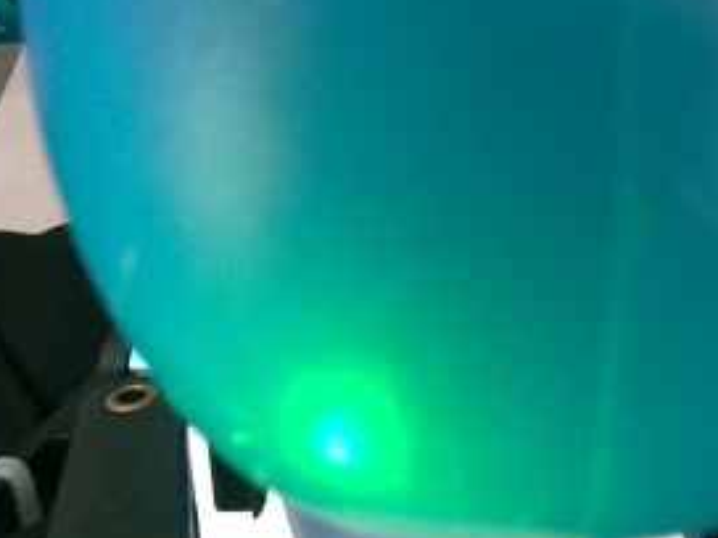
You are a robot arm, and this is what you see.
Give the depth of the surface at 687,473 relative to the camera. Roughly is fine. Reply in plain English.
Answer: Estimated at 6 cm.
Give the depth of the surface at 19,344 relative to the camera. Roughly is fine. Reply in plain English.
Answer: Estimated at 32 cm.
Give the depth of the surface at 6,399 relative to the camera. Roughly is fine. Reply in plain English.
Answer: Estimated at 31 cm.
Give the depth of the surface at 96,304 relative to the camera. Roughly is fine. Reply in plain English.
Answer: Estimated at 35 cm.
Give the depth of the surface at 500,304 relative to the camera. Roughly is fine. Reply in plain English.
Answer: Estimated at 5 cm.
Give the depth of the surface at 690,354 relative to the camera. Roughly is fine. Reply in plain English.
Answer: Estimated at 5 cm.
